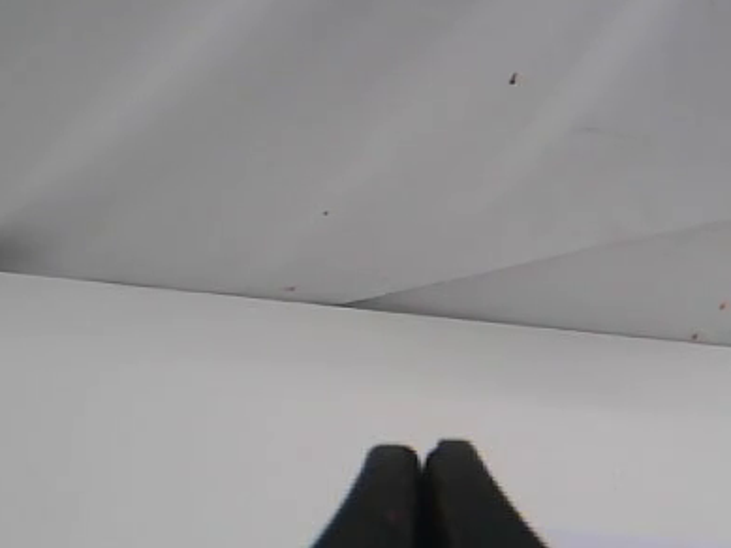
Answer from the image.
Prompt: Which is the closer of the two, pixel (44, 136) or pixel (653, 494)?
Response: Pixel (653, 494).

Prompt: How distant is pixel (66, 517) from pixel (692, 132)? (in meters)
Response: Roughly 0.468 m.

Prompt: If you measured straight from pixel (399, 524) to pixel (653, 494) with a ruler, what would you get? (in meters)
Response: Roughly 0.482 m.

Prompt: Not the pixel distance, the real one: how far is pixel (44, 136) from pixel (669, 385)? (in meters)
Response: Roughly 0.472 m.

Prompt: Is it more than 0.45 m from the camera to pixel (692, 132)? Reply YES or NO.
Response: YES.

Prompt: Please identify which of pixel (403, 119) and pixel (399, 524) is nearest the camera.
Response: Pixel (399, 524).

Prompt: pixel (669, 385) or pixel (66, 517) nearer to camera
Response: Pixel (66, 517).

